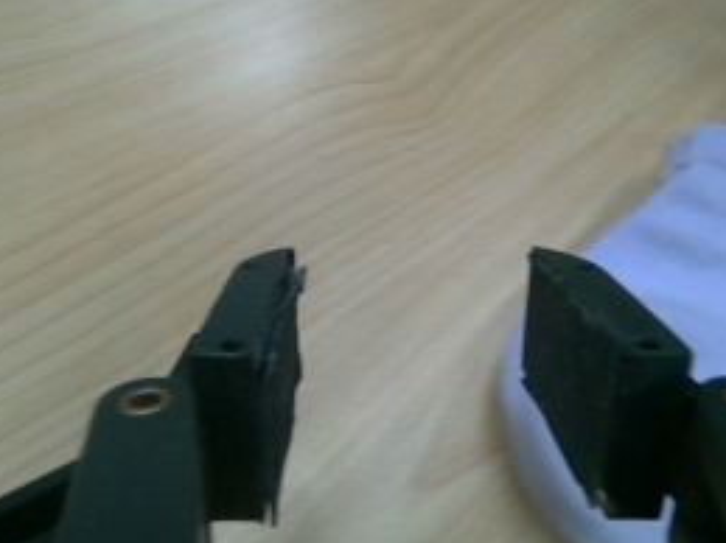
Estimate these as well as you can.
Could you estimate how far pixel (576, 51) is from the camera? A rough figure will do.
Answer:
Somewhere near 0.26 m.
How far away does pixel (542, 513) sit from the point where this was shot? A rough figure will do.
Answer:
Roughly 0.15 m from the viewpoint.
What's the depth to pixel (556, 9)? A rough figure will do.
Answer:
Approximately 0.28 m.
